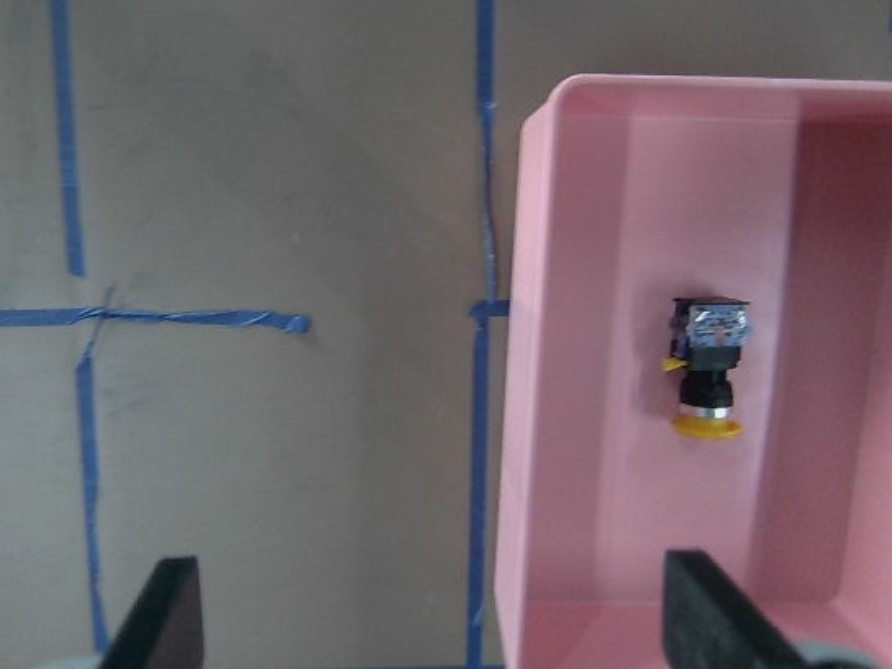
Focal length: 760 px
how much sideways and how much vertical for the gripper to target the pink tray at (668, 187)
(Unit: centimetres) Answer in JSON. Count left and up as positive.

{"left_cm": -16, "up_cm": 9}

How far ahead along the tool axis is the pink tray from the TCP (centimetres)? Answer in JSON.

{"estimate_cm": 29}

